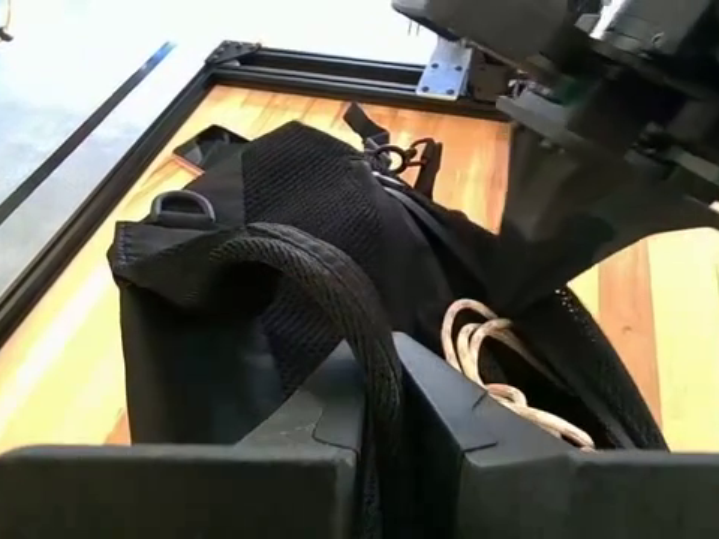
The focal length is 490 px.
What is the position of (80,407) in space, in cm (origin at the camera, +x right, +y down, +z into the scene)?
(-23.2, 11.5, 38.5)

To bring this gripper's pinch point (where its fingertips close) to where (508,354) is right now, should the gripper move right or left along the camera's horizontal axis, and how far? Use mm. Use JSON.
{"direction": "right", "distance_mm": 61}

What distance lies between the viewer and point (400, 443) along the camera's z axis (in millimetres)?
79

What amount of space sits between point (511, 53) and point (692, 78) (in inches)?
2.34

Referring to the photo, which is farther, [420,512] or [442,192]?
[442,192]

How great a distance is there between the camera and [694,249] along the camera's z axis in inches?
18.98

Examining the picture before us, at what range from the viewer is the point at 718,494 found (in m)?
0.036

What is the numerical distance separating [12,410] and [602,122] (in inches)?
18.12

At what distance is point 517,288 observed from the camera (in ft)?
0.683

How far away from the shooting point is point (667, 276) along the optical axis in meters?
0.462

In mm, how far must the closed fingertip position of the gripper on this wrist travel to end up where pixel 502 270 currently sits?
118

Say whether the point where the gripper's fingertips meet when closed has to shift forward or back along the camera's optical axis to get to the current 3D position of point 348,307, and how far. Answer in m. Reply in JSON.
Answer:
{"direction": "back", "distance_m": 0.028}

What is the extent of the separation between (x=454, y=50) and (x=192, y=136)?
364 mm

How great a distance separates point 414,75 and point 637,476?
0.674 m

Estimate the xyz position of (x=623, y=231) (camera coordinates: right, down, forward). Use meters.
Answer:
(0.099, -0.014, 0.187)

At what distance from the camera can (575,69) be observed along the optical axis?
148mm

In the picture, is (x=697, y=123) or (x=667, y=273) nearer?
(x=697, y=123)

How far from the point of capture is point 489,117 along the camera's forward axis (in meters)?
0.611

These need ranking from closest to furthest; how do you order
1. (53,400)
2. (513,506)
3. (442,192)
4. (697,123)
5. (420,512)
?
(513,506) < (420,512) < (697,123) < (53,400) < (442,192)

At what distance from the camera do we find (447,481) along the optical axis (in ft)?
0.203

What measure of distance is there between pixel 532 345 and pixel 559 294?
0.086 ft

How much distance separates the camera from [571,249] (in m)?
0.193

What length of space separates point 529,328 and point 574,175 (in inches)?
2.76

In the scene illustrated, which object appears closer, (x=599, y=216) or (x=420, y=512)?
(x=420, y=512)

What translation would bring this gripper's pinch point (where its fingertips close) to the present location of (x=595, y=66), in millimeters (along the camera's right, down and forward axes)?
(66, -81, 39)

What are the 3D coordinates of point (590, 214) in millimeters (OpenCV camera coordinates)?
(84, -20, 181)

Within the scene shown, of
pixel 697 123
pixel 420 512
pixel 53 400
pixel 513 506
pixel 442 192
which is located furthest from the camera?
pixel 442 192
